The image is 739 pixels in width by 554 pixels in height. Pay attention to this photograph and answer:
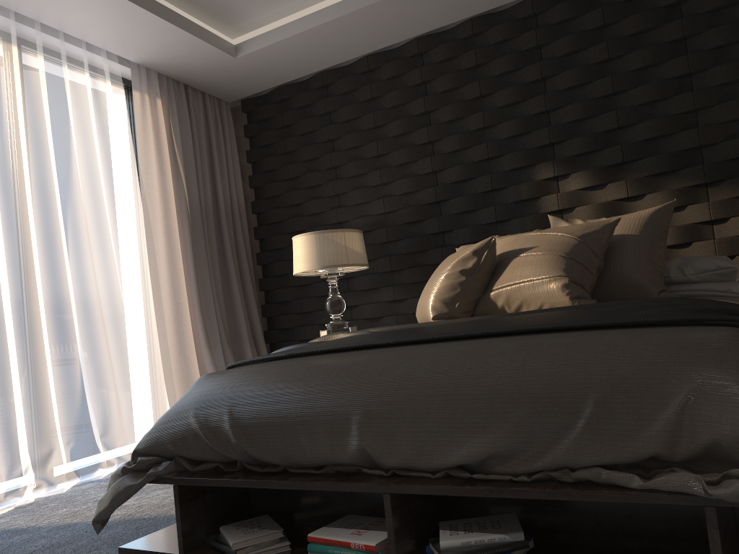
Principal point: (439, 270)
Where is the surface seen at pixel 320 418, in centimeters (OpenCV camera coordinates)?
(-34, 42, 179)

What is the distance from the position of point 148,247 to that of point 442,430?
10.1 ft

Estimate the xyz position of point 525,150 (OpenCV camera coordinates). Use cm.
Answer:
(52, -72, 381)

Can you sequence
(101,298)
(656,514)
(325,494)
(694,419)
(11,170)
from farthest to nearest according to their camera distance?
(101,298) → (11,170) → (325,494) → (656,514) → (694,419)

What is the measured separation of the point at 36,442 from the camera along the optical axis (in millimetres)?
3172

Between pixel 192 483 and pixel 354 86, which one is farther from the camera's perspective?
pixel 354 86

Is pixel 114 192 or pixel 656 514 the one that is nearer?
pixel 656 514

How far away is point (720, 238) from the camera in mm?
3335

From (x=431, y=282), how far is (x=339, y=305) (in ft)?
3.58

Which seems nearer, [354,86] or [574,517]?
[574,517]

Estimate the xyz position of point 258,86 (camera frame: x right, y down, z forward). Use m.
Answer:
(-1.35, -1.37, 4.72)

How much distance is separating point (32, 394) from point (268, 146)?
240cm

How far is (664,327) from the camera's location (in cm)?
162

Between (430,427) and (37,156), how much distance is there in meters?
2.94

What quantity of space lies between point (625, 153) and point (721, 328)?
7.15ft

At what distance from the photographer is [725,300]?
260 cm

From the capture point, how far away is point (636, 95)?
352 cm

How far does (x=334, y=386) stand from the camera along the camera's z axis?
182 centimetres

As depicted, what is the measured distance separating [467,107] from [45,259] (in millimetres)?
2552

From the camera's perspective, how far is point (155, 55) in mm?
4017

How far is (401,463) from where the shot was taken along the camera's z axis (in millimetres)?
1651

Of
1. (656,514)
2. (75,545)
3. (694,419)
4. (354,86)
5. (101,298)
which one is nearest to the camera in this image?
(694,419)

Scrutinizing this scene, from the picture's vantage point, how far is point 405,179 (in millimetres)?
4205
